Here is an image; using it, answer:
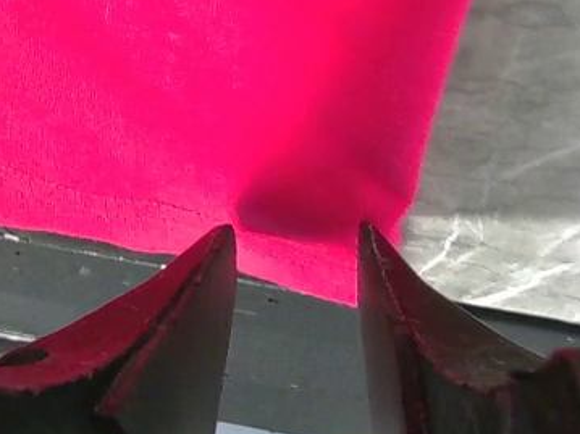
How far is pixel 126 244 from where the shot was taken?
0.590 feet

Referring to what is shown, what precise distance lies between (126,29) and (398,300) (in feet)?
0.245

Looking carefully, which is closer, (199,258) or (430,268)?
(199,258)

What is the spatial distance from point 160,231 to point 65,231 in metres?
0.028

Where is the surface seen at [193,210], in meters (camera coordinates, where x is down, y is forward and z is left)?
(-0.002, 0.163, 0.025)

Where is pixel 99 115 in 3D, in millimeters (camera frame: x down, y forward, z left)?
(-23, 142, 43)

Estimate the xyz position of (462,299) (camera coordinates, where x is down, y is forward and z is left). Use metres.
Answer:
(0.023, 0.182, -0.049)

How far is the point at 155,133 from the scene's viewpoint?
0.144 metres

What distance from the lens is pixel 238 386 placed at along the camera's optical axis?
9.94 inches

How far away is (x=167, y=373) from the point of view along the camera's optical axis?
0.088 meters

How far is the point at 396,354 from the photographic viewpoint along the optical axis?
0.262 ft

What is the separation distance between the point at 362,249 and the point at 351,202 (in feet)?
0.061

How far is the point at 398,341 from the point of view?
8.3cm

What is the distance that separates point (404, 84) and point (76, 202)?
3.66 inches

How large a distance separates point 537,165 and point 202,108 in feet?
0.240

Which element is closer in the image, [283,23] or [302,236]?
[283,23]

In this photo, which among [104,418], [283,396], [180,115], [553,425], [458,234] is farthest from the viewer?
[283,396]

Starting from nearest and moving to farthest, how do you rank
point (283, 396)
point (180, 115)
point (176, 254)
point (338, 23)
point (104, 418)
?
point (104, 418)
point (338, 23)
point (180, 115)
point (176, 254)
point (283, 396)

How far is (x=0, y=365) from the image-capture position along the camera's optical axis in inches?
2.97

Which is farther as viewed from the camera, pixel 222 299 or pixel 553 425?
pixel 222 299

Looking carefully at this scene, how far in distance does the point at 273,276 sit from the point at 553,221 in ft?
0.240

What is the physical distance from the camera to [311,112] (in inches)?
5.16

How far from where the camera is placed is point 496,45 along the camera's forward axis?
113mm
